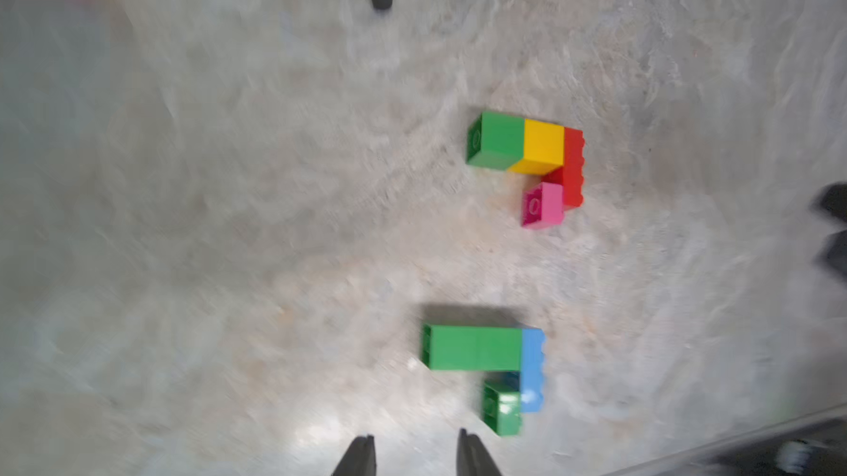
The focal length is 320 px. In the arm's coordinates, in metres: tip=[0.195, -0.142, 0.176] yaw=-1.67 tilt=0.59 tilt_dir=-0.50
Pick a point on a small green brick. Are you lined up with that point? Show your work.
Small green brick: pixel (502, 417)
Going straight down, the gripper lands at: (363, 349)
Offset right in the picture ≈ 0.109 m
Offset up in the picture ≈ -0.051 m
Picture right, in the arm's axes = (cos(yaw), sin(yaw)) = (cos(-1.67), sin(-1.67)) = (-0.099, -0.995)
Picture up, in the arm's axes = (-sin(yaw), cos(yaw)) = (0.995, -0.099)
Move = offset right × picture right + offset up × picture up = 0.109 × (-0.099, -0.995) + (-0.051) × (0.995, -0.099) = (-0.062, -0.103) m
Goal = tip + move = (0.195, -0.142) + (-0.062, -0.103) = (0.133, -0.245) m
Length of the move = √((-0.062)² + (-0.103)²) = 0.120 m
Lined up (within 0.02 m)? 0.120 ≥ 0.02, so no
